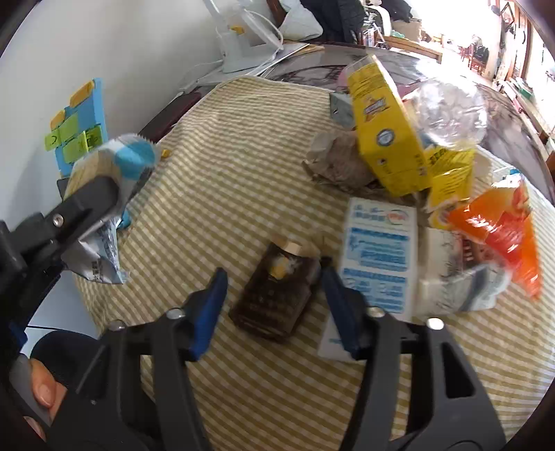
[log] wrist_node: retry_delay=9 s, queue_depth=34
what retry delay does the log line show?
the retry delay is 9 s.
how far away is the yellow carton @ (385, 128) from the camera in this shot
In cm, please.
Its depth is about 11 centimeters.
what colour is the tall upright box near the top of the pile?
it's yellow.
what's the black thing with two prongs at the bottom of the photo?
it looks like the jaws of a gripper.
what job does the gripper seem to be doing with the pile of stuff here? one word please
sorting
